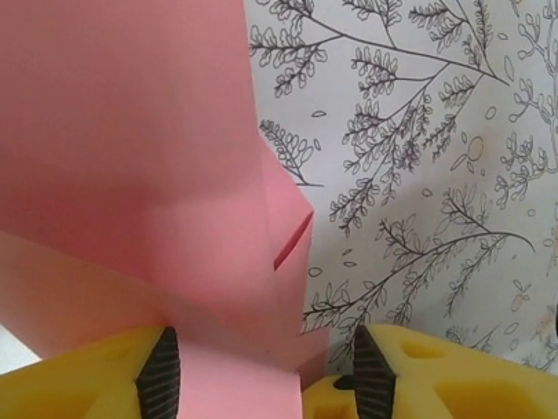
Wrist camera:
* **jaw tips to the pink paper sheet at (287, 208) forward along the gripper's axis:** 1.9 in
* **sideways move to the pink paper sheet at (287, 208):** right by 0.2 in
